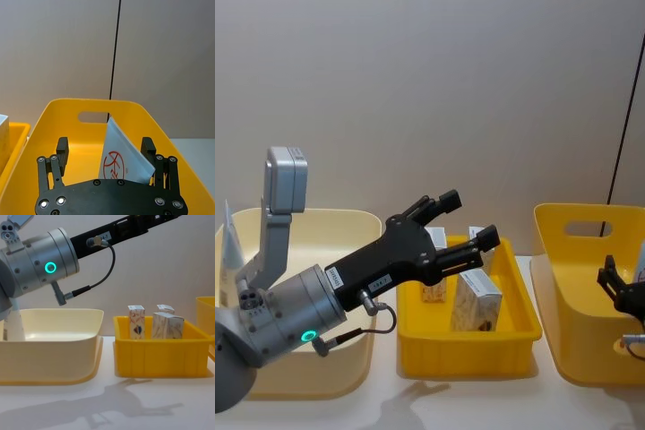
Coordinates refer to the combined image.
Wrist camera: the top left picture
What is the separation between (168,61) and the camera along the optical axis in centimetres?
42.0

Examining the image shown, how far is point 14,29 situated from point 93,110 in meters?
0.237

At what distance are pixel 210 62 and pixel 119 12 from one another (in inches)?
9.79

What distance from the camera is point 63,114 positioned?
395mm

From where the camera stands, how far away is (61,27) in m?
0.358

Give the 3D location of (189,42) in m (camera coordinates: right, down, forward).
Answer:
(0.185, -0.147, 0.410)

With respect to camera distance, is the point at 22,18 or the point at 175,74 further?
the point at 175,74

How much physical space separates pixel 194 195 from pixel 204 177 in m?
0.220

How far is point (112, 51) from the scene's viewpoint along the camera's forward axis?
39.3cm

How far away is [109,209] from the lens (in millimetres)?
102

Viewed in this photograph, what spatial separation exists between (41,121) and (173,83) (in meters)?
0.324

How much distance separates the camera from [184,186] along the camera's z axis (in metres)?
0.220

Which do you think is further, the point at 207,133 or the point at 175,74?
the point at 207,133

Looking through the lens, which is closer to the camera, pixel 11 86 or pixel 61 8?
pixel 61 8

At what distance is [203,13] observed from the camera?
38.9cm

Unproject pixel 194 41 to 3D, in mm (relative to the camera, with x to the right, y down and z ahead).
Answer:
(195, -150, 409)

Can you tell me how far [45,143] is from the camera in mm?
319
